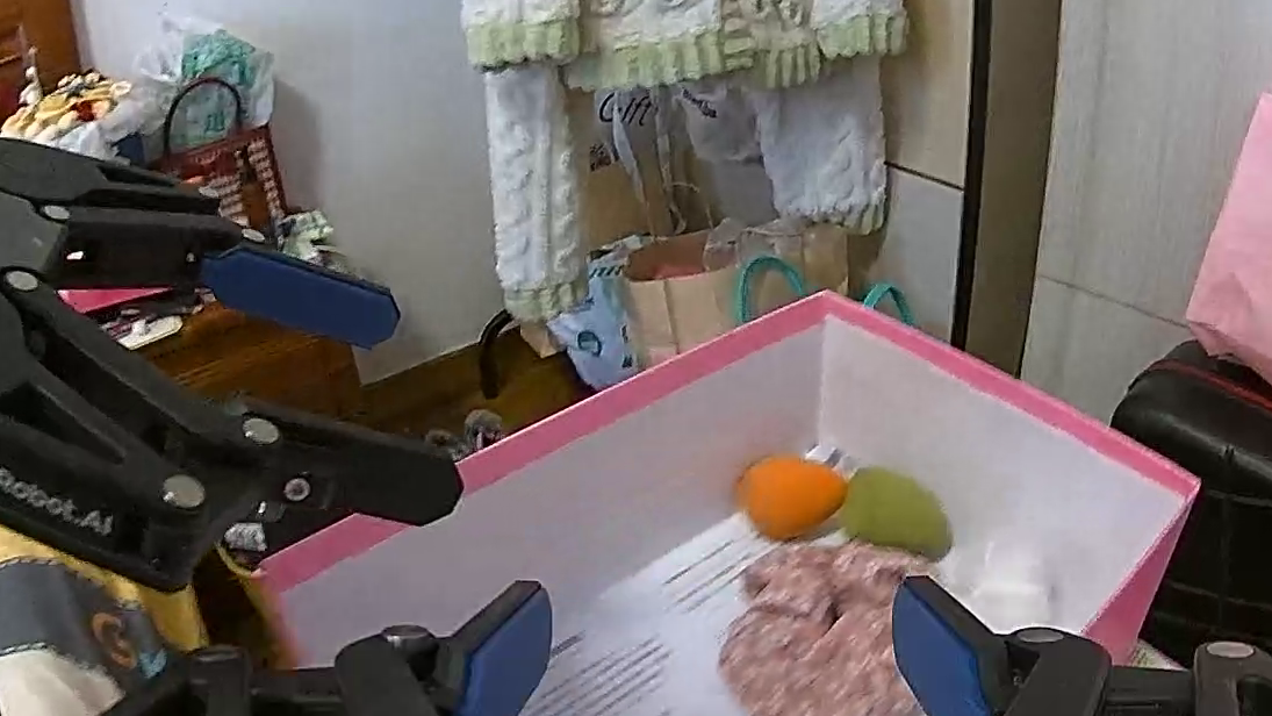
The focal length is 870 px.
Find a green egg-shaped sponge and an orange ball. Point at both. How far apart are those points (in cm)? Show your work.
Green egg-shaped sponge: at (883, 510), depth ≈ 39.4 cm
Orange ball: at (787, 494), depth ≈ 41.3 cm
Difference in the image plane ≈ 4.4 cm
Depth difference = 41.3 - 39.4 = 1.9 cm
Distance = √(difference in the image plane² + depth difference²) = √(4.4² + 1.9²) = 4.8 cm
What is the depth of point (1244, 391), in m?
0.738
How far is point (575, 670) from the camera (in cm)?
36.2
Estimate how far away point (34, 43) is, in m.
0.907
